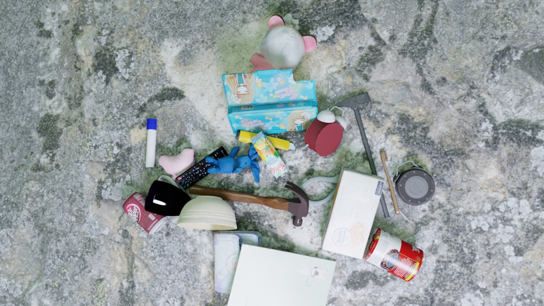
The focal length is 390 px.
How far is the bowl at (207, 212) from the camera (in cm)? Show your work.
Edges: (178, 217), (236, 220)
Real span across the line of sight ≈ 14.7 cm
Span in the image = sqrt((236 - 178)^2 + (220 - 217)^2) = 58 px
Distance from the camera = focal length * real span / span in the image = 390 * 14.7 / 58 = 98.8 cm
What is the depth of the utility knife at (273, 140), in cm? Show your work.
Edges: (236, 135), (295, 147)
Real span across the line of sight ≈ 15.8 cm
Span in the image = sqrt((295 - 236)^2 + (147 - 135)^2) = 60 px
Distance from the camera = focal length * real span / span in the image = 390 * 15.8 / 60 = 102.7 cm
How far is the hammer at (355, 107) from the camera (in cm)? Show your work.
Edges: (338, 102), (389, 217)
Real span across the line of sight ≈ 32.3 cm
Span in the image = sqrt((389 - 338)^2 + (217 - 102)^2) = 126 px
Distance from the camera = focal length * real span / span in the image = 390 * 32.3 / 126 = 100.0 cm
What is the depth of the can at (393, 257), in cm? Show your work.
Edges: (370, 243), (420, 268)
Real span across the line of sight ≈ 13.6 cm
Span in the image = sqrt((420 - 370)^2 + (268 - 243)^2) = 56 px
Distance from the camera = focal length * real span / span in the image = 390 * 13.6 / 56 = 94.7 cm
